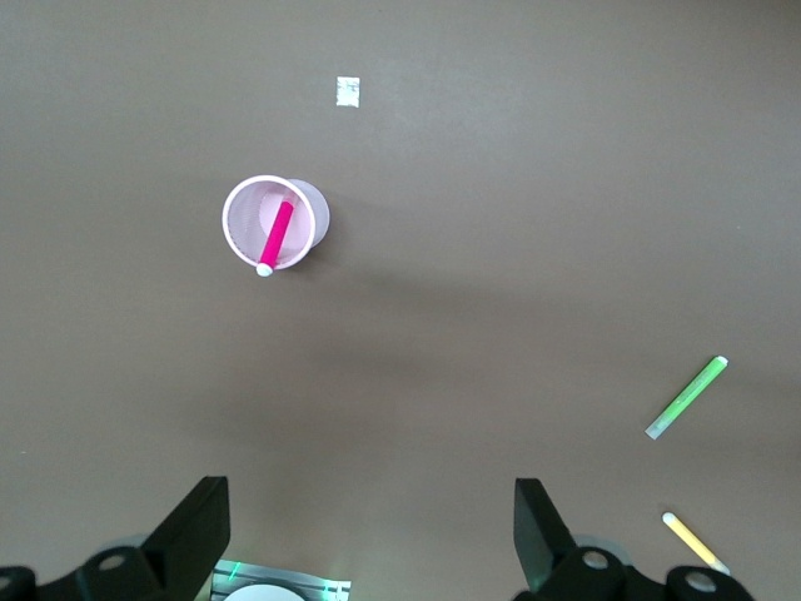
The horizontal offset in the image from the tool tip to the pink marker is 4.9 in to the left.
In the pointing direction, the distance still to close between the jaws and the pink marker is 12.2 in.
